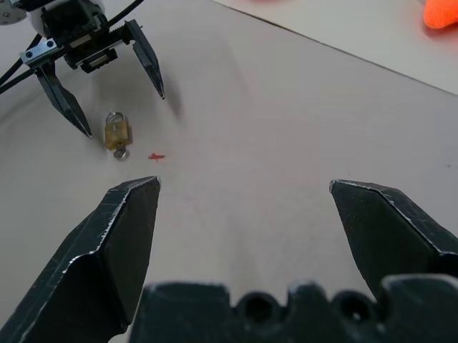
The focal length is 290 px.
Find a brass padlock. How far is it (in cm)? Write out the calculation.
Position in the image: (118, 132)
Endpoints: (104, 134), (131, 136)
Size in the image = √((131 − 104)² + (136 − 134)²) = 27 px
Actual size ≈ 2.5 cm
Distance = focal length × actual size / size in the image = 290 × 2.5 / 27 = 26.9 cm
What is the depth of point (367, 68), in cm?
28.7
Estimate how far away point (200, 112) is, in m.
0.28
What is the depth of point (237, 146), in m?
0.25
